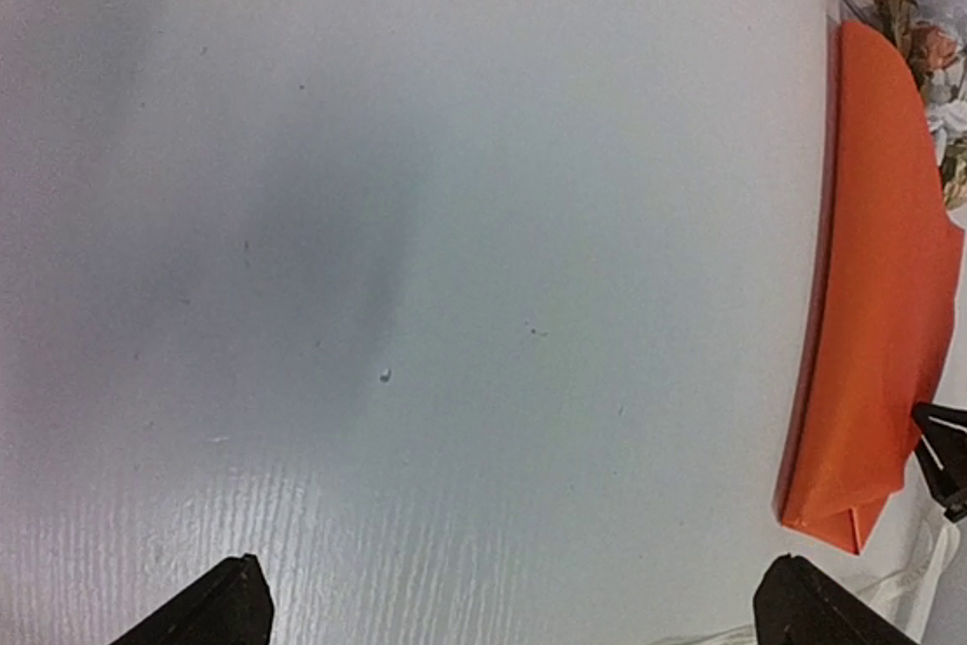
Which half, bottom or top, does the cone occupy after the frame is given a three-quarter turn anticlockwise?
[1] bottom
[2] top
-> [1] bottom
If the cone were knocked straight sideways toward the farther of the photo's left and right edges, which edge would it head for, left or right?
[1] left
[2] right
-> [1] left
